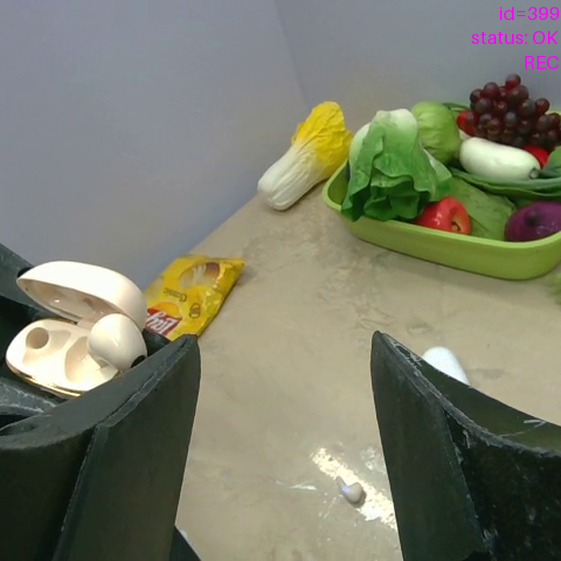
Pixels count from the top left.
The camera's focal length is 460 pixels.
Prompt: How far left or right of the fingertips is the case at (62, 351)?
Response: Left 73 millimetres

